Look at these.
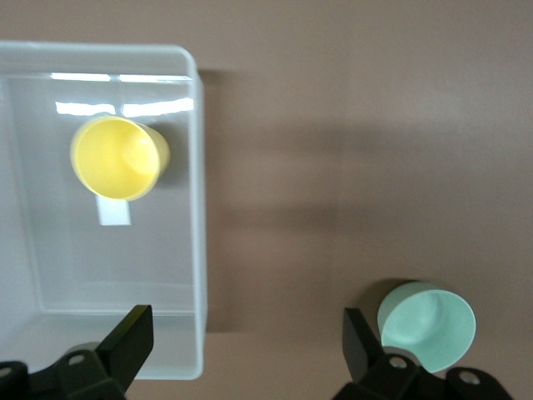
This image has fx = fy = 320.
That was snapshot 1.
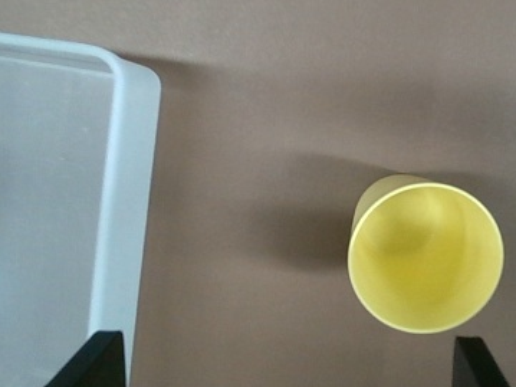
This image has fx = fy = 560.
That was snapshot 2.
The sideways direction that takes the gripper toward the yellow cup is right.
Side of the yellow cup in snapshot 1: left.
